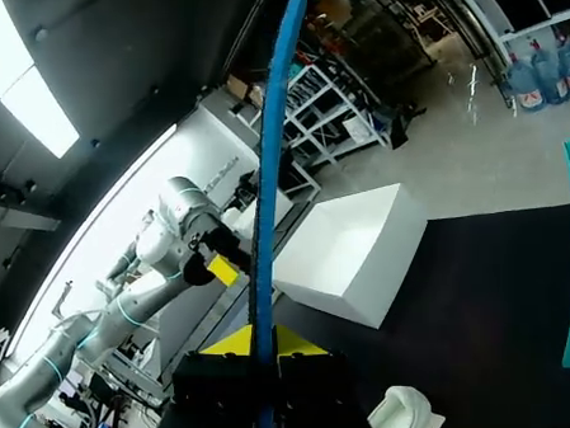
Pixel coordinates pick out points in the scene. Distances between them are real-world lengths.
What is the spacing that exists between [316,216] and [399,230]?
0.350m

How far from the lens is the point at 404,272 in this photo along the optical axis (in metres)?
0.557

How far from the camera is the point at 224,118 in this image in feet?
16.043

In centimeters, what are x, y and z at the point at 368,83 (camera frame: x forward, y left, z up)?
(313.1, -113.2, 174.0)

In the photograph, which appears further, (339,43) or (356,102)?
(356,102)

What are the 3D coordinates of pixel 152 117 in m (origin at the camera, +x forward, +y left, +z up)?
(4.348, 2.438, 1.855)

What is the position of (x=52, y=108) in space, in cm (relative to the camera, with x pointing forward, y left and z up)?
(121.6, 158.6, 77.5)

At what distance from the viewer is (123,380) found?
1547 millimetres

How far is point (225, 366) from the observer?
75mm

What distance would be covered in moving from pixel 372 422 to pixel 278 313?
1.956 feet

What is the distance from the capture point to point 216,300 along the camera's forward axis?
141.1 centimetres

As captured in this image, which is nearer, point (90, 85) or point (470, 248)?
point (470, 248)

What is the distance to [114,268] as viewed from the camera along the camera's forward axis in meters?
1.286

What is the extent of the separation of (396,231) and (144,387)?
220.1cm

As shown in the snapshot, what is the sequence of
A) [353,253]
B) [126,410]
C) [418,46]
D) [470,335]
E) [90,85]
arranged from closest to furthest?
[470,335] < [353,253] < [90,85] < [126,410] < [418,46]

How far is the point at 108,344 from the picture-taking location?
1.806 ft

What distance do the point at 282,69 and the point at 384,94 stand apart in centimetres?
379.7

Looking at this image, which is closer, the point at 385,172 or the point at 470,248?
the point at 470,248

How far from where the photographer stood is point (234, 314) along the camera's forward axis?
44.87 inches

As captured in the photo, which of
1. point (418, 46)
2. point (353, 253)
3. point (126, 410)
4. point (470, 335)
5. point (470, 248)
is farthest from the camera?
point (418, 46)

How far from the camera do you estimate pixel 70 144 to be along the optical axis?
176.1 centimetres

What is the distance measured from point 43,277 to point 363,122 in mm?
5798

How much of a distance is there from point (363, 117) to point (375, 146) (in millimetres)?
524
